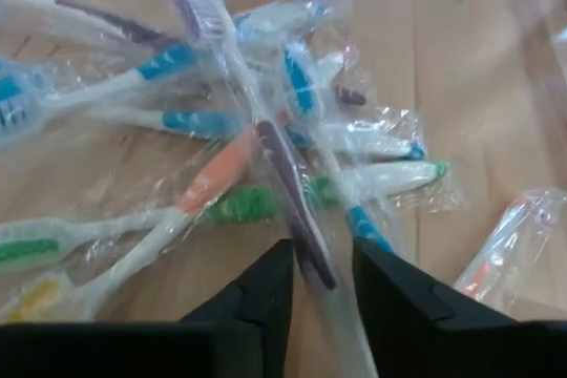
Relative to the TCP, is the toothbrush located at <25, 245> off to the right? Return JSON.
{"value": false}
